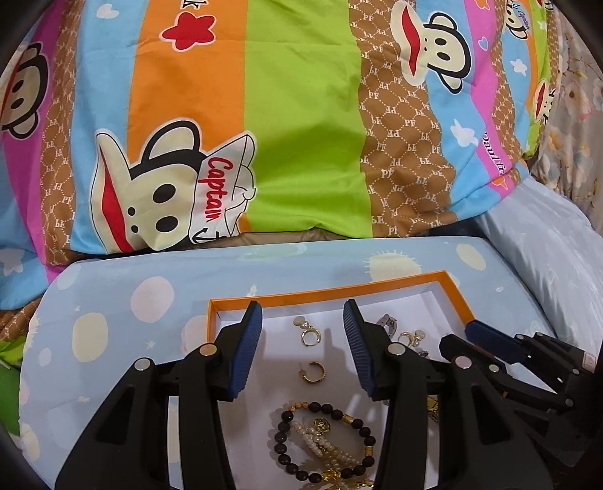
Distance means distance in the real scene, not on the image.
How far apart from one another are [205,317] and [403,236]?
251 mm

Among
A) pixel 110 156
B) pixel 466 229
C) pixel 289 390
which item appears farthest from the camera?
pixel 466 229

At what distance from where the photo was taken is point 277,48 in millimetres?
206

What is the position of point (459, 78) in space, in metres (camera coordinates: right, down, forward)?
(0.294, -0.309, 0.268)

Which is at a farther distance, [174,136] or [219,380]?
[174,136]

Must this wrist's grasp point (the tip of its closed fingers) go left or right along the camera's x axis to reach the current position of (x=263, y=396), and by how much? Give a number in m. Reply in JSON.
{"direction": "left", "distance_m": 0.025}

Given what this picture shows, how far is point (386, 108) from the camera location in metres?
0.27

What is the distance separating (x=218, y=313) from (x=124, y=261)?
0.14 meters

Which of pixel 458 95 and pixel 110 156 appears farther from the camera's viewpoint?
pixel 458 95

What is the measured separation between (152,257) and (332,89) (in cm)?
28.1

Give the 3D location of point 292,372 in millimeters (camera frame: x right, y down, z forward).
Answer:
(-6, 91, 148)

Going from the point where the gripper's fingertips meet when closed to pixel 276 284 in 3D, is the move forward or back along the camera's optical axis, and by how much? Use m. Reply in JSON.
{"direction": "forward", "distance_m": 0.074}

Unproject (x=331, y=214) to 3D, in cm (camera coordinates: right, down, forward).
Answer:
(3.5, -3.5, 26.6)

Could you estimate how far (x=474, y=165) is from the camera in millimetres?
300

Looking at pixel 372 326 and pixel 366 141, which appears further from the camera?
pixel 366 141

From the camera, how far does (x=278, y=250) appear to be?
0.24m

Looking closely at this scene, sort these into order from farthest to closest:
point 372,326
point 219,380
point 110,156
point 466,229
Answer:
point 466,229 → point 110,156 → point 372,326 → point 219,380

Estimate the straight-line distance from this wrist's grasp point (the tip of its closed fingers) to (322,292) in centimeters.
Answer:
5.0

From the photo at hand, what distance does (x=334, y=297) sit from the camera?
18.2cm

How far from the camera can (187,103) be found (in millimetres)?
192

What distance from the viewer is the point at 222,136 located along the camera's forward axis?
218 millimetres

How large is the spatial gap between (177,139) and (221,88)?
7.3 cm

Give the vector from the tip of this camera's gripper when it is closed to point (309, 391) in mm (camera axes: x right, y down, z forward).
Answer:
(6, 67, 7)

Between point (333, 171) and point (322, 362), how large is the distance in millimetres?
208

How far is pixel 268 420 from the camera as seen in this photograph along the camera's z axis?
0.12 meters

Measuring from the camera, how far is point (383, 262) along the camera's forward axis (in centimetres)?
23.5

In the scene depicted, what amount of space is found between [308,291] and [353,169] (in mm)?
168
